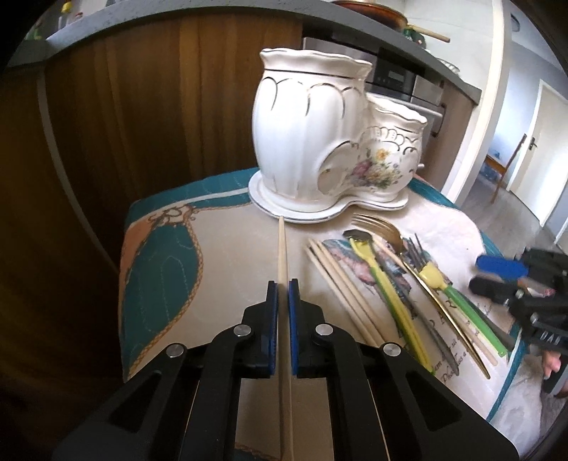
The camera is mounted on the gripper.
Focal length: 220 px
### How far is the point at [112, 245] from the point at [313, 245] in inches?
It comes to 18.1in.

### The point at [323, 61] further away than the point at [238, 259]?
No

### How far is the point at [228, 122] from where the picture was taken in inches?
Looks like 13.8in.

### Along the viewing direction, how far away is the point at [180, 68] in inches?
Roughly 9.5in from the viewpoint.

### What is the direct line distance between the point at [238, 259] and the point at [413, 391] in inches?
Straight line: 6.0in.

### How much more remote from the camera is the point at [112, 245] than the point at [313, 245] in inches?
7.6in, approximately.

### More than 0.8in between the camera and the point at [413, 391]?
Yes

